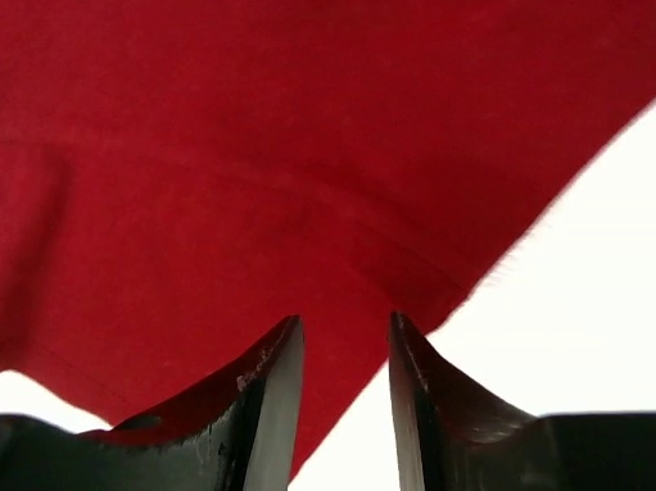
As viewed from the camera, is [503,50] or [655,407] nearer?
[503,50]

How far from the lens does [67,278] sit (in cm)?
21.4

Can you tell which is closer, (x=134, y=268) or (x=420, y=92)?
(x=420, y=92)

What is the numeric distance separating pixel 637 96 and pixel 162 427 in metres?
0.145

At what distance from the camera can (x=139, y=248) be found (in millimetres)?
199

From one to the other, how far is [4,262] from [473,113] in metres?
0.195

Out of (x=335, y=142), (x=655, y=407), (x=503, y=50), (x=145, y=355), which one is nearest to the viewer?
(x=503, y=50)

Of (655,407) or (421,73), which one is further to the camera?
(655,407)

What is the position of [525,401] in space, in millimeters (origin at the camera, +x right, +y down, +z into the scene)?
(79, 62, 195)

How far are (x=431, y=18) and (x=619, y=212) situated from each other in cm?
8.3

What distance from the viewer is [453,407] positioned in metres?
0.079

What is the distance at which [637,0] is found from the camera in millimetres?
127

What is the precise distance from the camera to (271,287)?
0.634ft

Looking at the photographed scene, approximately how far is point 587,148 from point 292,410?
0.112 m

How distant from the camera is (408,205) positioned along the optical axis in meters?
0.166

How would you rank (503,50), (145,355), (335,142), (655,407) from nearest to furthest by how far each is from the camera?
(503,50) → (335,142) → (655,407) → (145,355)

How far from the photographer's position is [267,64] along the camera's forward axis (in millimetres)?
154

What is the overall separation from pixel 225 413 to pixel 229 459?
0.042ft

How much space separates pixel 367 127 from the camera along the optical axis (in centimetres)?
15.5

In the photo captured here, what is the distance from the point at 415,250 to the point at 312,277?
0.039 m

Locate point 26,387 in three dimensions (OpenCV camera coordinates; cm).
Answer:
(-14.9, 7.1, 25.8)

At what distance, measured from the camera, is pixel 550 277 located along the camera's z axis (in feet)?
0.553

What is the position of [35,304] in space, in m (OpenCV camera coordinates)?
(-0.126, 0.026, 0.225)
